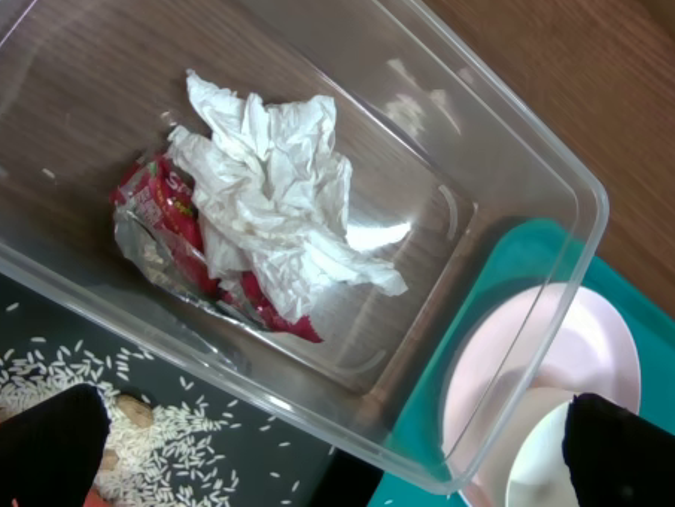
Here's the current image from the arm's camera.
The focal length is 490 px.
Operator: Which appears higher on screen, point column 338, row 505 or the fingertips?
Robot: The fingertips.
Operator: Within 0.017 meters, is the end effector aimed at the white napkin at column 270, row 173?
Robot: No.
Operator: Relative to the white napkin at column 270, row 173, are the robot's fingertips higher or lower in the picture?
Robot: Lower.
